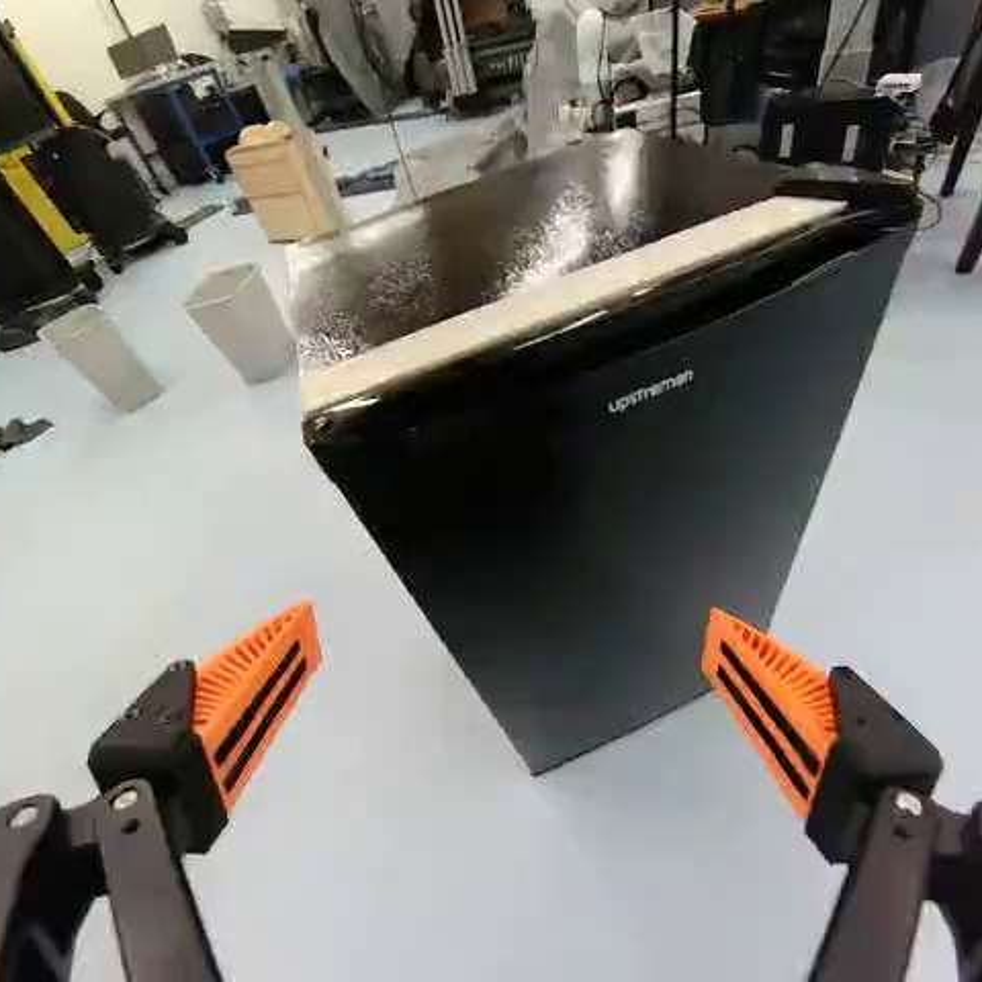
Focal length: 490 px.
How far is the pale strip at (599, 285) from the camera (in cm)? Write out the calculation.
Physical span ≈ 42.3 cm
Edges: (302, 396), (831, 200)
Span in pixels = √((831 - 302)² + (396 - 200)²) = 564 px
Depth = focal length × physical span / span in pixels = 490 × 42.3 / 564 = 36.8 cm
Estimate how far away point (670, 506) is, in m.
0.466
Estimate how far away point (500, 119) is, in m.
4.543
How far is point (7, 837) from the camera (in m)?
0.092
